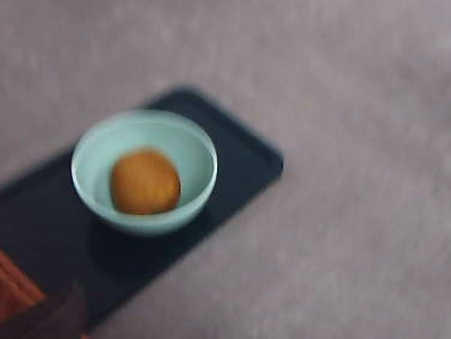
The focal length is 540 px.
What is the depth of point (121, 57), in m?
0.636
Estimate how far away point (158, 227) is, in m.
0.463
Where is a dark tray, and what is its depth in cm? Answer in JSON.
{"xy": [37, 220], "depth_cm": 48.1}
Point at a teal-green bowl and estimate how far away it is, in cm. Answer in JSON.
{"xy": [165, 131], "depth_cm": 51.7}
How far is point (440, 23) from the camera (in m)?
0.779
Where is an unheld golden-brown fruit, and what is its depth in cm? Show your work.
Position in the image: (143, 178)
Opposite edges: (111, 186), (178, 177)
Apparent size = √((178 - 111)² + (186 - 177)²) = 68 px
Physical size ≈ 5.7 cm
Depth = focal length · physical size / apparent size = 540 · 5.7 / 68 = 45.3 cm
